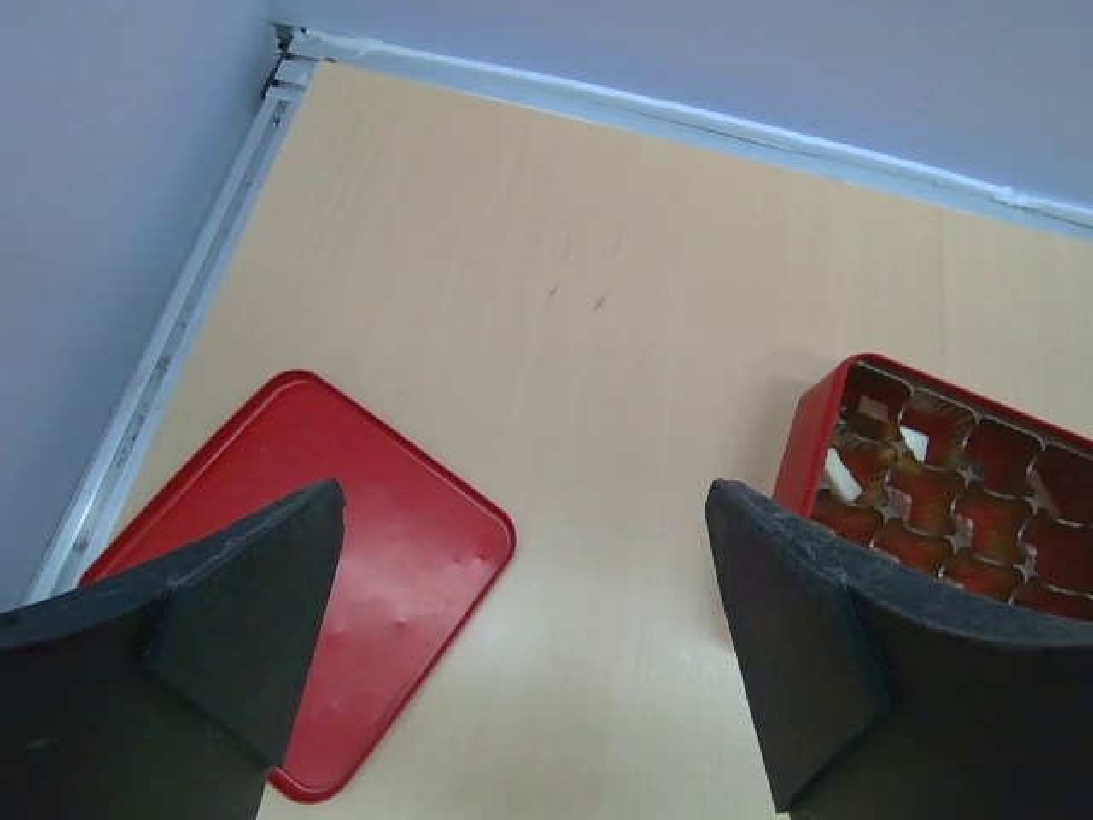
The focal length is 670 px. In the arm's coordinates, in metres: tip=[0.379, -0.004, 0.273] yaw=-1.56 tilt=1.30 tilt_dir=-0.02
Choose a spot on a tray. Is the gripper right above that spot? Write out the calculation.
Tray: pixel (427, 547)
Where the gripper would land: (498, 625)
Error right in the image ~ -0.043 m
Error up in the image ~ 0.043 m
Image right, in the arm's axes = (cos(yaw), sin(yaw)) = (cos(-1.56), sin(-1.56)) = (0.011, -1.000)
Image up, in the arm's axes = (-sin(yaw), cos(yaw)) = (1.000, 0.011)
Move = error right * image right + error up * image up = -0.043 * (0.011, -1.000) + 0.043 * (1.000, 0.011) = (0.043, 0.043) m
Target = tip + move = (0.379, -0.004) + (0.043, 0.043) = (0.422, 0.039) m
Distance to move = sqrt(0.043**2 + 0.043**2) = 0.061 m
Lined up (within 0.02 m)? 0.061 >= 0.02, so no
